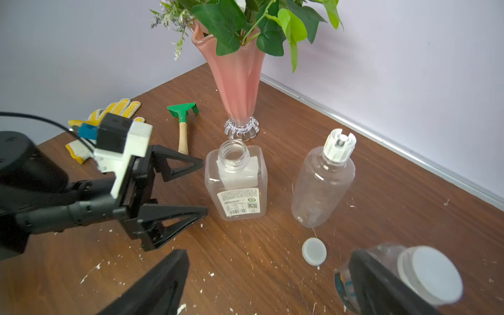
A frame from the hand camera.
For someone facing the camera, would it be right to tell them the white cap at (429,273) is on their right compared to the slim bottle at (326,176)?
no
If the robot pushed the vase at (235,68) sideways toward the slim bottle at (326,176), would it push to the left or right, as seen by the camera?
right
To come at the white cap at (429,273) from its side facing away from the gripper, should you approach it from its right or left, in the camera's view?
right
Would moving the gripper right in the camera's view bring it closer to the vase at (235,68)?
no
